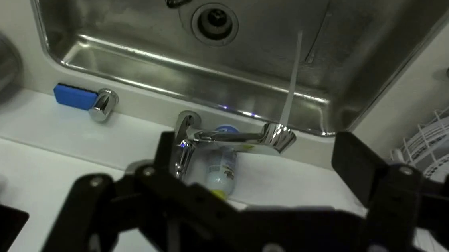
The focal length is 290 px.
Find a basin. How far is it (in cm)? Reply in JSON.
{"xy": [204, 51], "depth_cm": 76.4}
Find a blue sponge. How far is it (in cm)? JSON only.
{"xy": [73, 97], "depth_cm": 72.7}
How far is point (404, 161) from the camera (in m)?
0.62
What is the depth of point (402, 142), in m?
0.65
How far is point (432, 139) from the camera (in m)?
0.56
